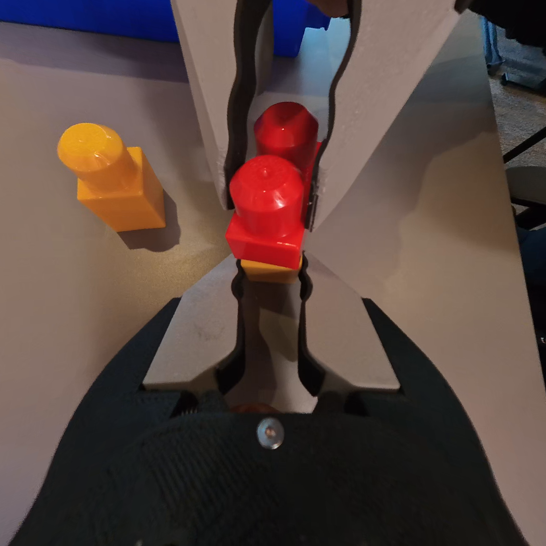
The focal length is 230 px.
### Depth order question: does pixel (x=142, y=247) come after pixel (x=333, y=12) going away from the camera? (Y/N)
Y

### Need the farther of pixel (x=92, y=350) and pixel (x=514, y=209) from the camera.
pixel (x=514, y=209)

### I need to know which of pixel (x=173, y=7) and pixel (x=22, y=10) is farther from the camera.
pixel (x=22, y=10)

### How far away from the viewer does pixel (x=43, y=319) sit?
approx. 0.131 meters

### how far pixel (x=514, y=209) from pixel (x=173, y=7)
approx. 1.192 meters

